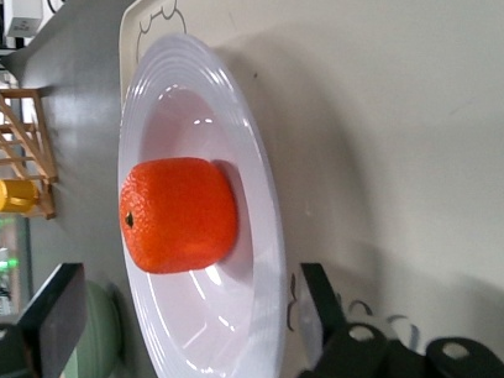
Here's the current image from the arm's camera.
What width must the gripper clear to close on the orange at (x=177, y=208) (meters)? I'd put it at 0.065 meters.
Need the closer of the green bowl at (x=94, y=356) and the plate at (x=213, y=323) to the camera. It looks like the plate is nearer.
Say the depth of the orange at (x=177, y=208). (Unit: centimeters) That's 25.0 centimeters.
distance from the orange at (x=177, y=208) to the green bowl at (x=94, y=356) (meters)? approx 0.338 meters
